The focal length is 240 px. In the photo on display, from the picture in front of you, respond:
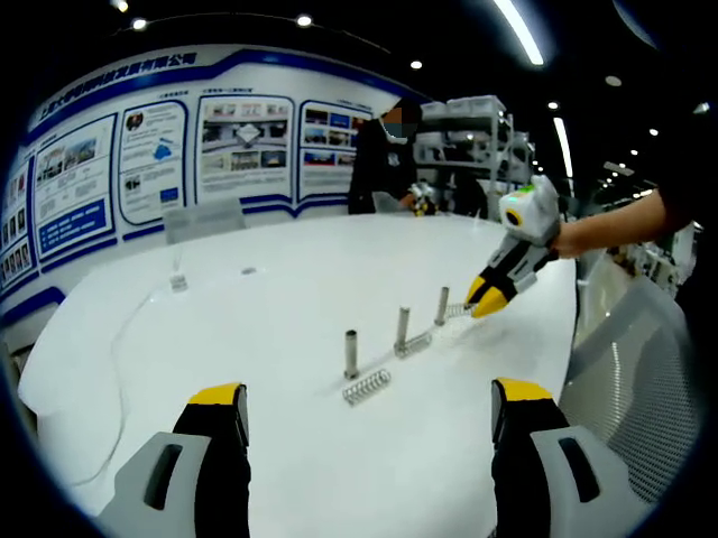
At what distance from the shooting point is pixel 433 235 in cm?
91.1

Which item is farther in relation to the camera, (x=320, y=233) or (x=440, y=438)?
(x=320, y=233)

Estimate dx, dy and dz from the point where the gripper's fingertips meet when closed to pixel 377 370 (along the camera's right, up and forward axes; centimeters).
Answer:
(1.0, -5.0, 13.8)

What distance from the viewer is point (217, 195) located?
172.2 centimetres

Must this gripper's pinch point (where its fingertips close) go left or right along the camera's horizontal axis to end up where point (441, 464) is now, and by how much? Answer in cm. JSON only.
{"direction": "right", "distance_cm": 5.8}

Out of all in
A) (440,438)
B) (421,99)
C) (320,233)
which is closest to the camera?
(440,438)

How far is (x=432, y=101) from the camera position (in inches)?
117.54

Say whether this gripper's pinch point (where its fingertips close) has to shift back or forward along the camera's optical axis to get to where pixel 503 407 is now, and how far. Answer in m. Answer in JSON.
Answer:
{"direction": "back", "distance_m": 0.041}

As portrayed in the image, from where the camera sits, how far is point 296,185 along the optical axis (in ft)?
7.240

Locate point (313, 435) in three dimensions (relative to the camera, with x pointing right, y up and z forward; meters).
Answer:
(-0.046, -0.141, 0.170)

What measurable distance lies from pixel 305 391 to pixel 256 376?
0.062 metres

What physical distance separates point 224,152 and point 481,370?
2279mm

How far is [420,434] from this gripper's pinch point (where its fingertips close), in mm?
111

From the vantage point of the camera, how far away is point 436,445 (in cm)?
15.9

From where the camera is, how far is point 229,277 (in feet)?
1.551

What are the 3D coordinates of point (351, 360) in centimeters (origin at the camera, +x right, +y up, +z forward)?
(-1.4, -8.7, 23.0)

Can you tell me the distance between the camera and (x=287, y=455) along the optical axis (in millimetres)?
147

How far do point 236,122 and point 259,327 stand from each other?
2152 mm

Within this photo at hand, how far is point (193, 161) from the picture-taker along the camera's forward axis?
145.8 cm

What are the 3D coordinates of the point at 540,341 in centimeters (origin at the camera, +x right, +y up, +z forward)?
(26.7, -10.2, 28.3)

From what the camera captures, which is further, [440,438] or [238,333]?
[238,333]

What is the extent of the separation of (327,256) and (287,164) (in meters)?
1.884

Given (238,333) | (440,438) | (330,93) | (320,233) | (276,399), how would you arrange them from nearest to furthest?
(440,438) < (276,399) < (238,333) < (320,233) < (330,93)

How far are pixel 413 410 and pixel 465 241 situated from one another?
790 mm

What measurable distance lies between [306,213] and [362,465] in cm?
246.4

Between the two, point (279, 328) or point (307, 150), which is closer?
point (279, 328)

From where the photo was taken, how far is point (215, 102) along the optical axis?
53.20 inches
